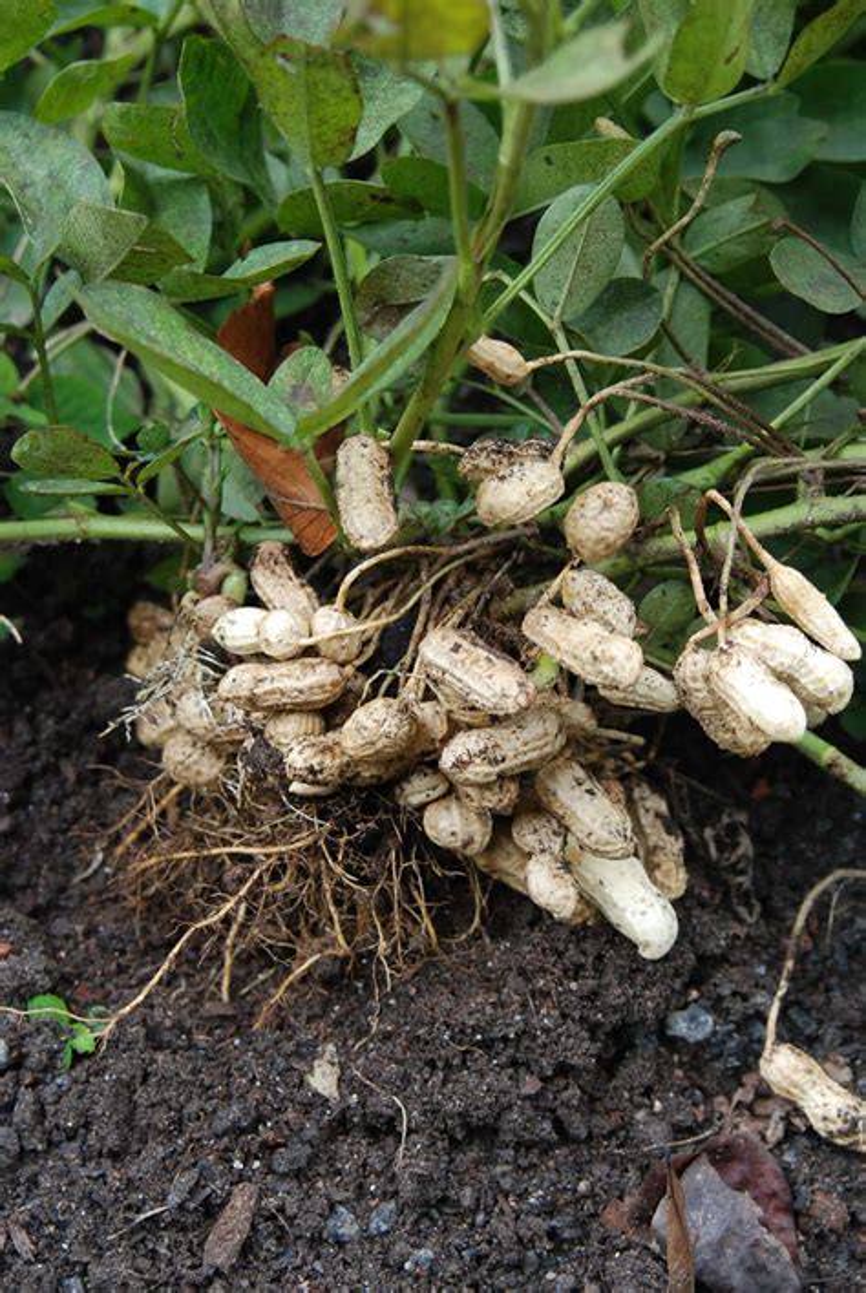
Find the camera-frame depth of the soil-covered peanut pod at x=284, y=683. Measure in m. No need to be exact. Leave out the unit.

0.65

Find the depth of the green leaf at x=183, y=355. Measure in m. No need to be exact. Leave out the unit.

0.57

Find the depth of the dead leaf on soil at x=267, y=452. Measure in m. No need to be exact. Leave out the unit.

0.66

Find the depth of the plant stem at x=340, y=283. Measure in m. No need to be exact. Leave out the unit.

0.61

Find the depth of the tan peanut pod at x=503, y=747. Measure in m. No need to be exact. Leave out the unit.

0.63

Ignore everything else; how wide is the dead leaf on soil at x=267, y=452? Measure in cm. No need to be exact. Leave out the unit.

3

